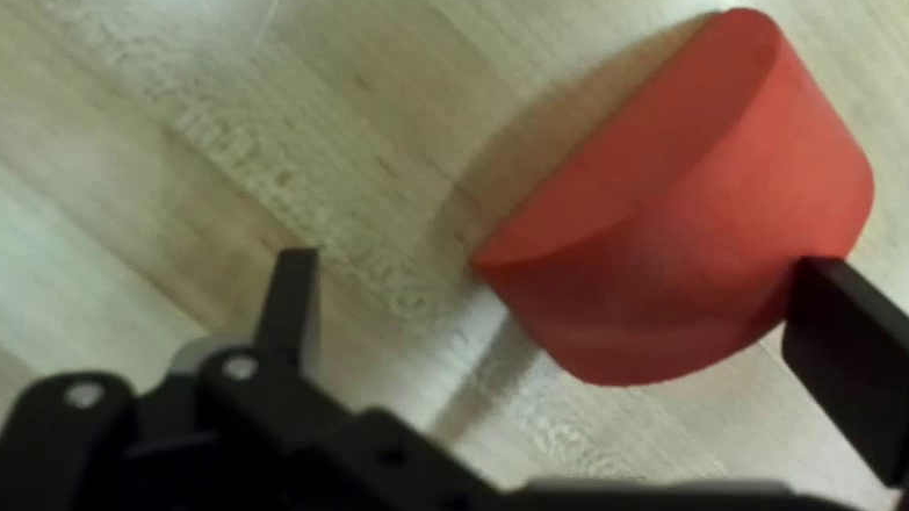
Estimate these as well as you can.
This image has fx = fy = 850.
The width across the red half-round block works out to 0.072 m.
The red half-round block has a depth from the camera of 0.150 m.
